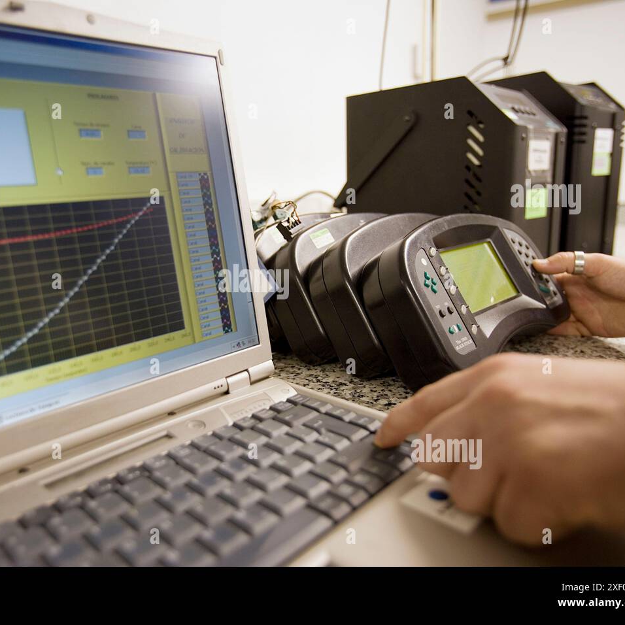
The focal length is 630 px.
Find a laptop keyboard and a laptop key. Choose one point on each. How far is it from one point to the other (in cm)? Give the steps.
Laptop keyboard: at (206, 500), depth ≈ 27.0 cm
Laptop key: at (281, 540), depth ≈ 25.0 cm
Offset in the image plane ≈ 3.3 cm
Depth offset = 27.0 - 25.0 = 2.0 cm
Total distance = √(offset in the image plane² + depth offset²) = √(3.3² + 2.0²) = 3.9 cm
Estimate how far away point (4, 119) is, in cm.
29.9
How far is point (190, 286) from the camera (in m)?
0.37
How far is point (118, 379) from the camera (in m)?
0.34
